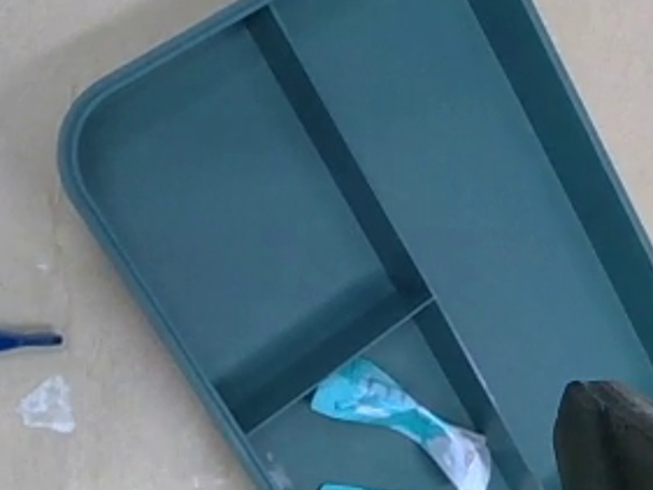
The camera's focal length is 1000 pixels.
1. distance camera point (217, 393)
Approx. 28.3 cm
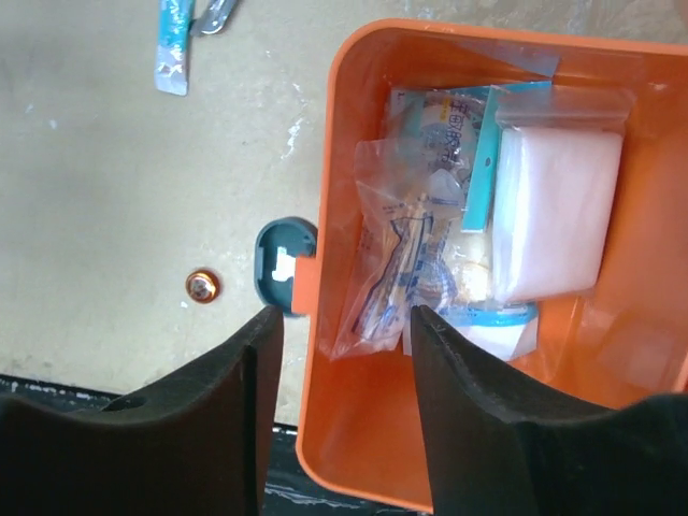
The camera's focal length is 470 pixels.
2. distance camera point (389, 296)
Approx. 26.3 cm
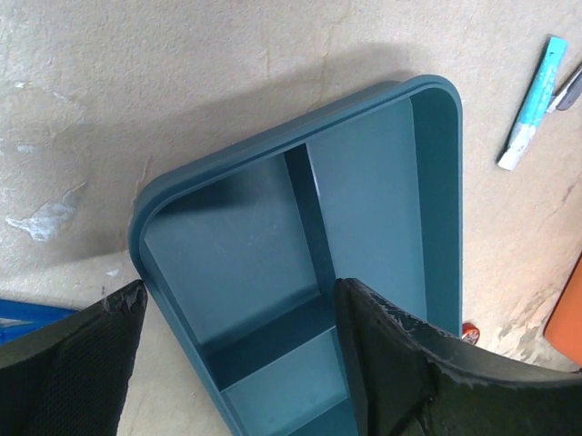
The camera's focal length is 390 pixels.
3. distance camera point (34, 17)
Approx. 11.9 cm
